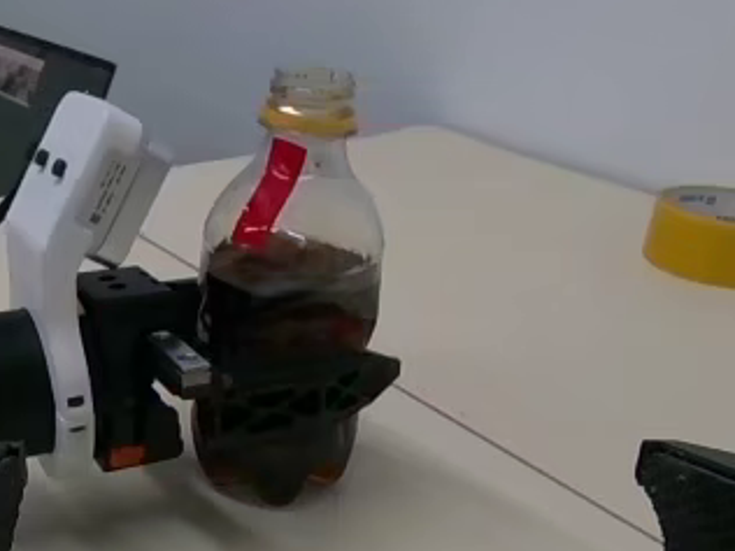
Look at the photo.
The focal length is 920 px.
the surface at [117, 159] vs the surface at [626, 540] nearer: surface at [117, 159]
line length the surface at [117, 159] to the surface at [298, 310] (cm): 7.5
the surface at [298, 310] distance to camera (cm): 29.9
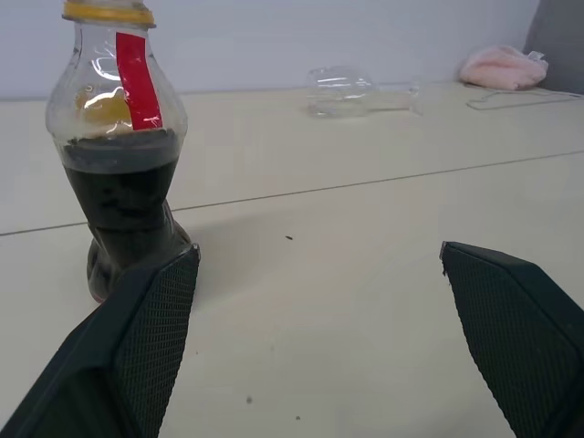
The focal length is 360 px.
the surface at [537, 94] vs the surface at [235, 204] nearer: surface at [235, 204]
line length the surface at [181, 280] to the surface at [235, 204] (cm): 19.2
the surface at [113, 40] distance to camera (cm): 12.8
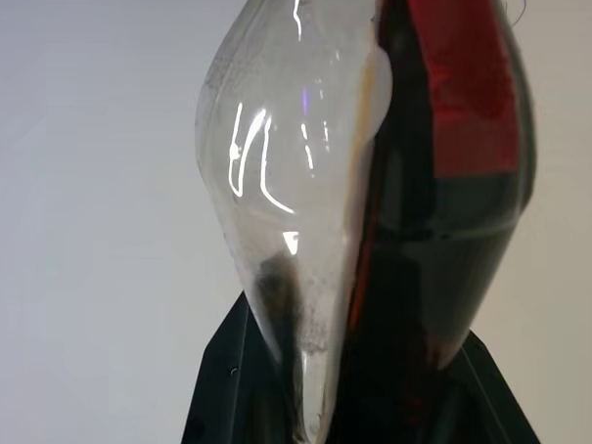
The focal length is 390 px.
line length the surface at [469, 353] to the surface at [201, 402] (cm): 4.9
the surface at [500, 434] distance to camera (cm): 6.1
